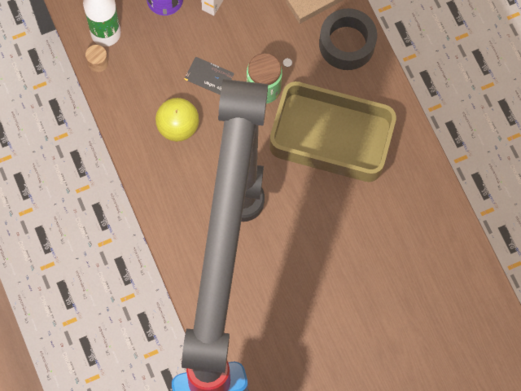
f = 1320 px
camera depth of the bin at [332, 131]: 258 cm.
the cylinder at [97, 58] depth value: 258 cm.
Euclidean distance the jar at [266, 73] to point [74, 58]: 40 cm.
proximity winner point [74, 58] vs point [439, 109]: Point [74, 58].
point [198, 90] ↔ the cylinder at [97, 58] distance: 21 cm.
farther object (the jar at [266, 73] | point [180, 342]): Point [180, 342].
